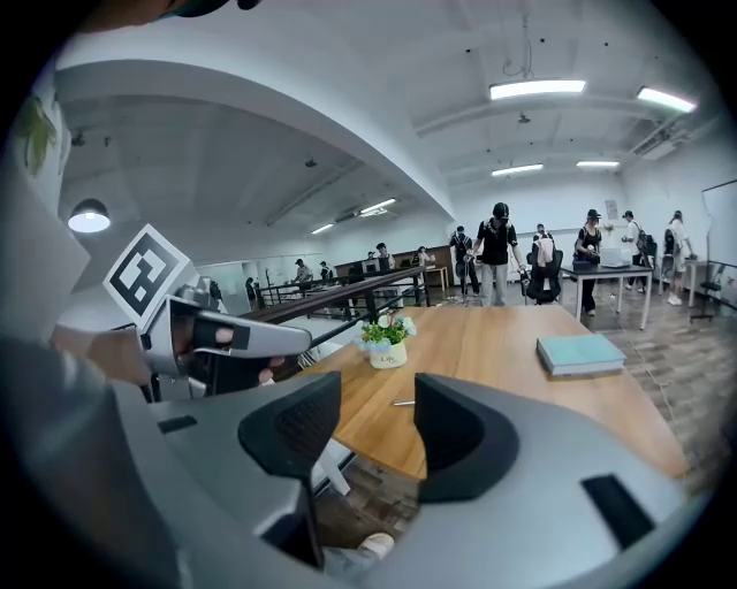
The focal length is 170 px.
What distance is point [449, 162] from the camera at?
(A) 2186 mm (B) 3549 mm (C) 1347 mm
(B)
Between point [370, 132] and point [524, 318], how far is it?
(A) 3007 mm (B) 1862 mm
(B)
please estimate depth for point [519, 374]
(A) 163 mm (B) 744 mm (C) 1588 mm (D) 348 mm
(D)
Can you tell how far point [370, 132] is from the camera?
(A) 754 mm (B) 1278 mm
(B)
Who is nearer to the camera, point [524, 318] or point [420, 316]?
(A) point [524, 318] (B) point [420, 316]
(A)
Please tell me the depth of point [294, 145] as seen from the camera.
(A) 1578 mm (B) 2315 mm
(B)
